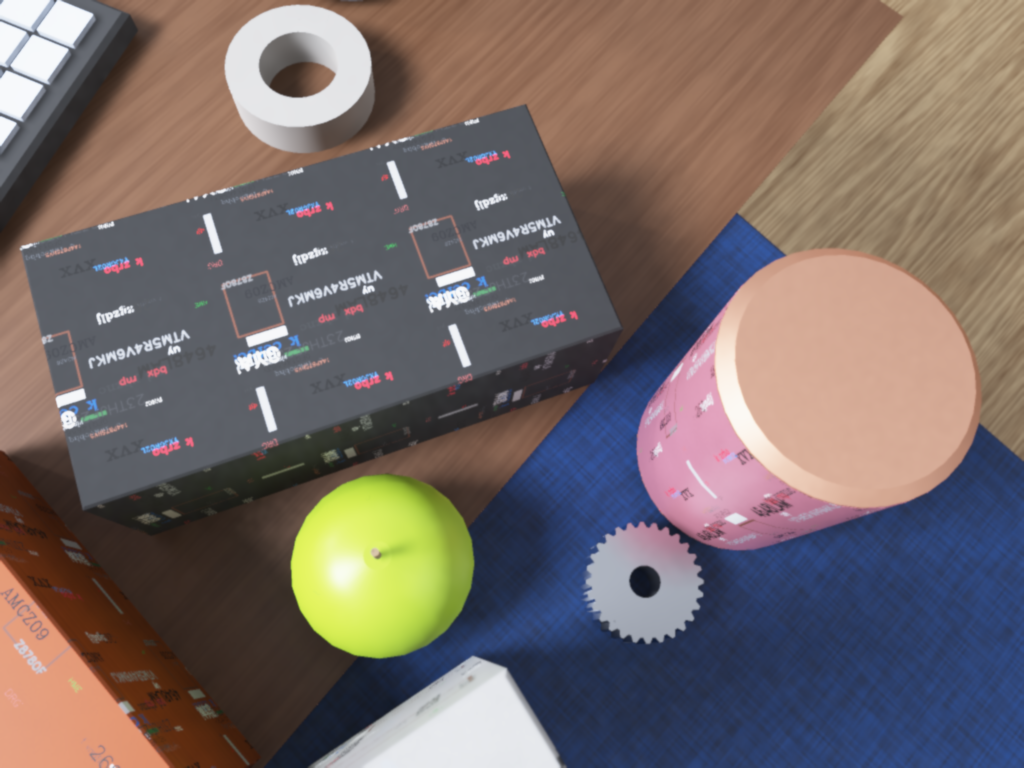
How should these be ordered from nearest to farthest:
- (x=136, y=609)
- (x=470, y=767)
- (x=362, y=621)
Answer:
(x=470, y=767) < (x=362, y=621) < (x=136, y=609)

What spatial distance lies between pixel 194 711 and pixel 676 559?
6.53 inches

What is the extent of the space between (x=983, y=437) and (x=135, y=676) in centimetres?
31.9

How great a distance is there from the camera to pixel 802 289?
9.23 inches

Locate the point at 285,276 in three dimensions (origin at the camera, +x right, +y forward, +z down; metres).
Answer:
(-0.073, 0.275, -0.035)

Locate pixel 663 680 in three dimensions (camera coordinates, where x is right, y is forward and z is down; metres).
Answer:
(0.054, 0.307, 0.107)

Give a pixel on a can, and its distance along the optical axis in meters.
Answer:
(811, 403), 0.225 meters

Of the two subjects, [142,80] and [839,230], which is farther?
[839,230]

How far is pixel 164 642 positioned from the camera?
0.30m

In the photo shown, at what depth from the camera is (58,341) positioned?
26.4cm

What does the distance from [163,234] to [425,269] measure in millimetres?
85

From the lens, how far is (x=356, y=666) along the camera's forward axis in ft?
0.99

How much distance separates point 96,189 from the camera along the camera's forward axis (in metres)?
0.35

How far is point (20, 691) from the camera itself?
21.9 centimetres

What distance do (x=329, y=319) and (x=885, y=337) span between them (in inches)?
6.48

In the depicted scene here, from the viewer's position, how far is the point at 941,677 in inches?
12.37

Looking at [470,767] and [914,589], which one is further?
[914,589]

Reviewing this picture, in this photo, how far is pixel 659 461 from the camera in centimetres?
29.7
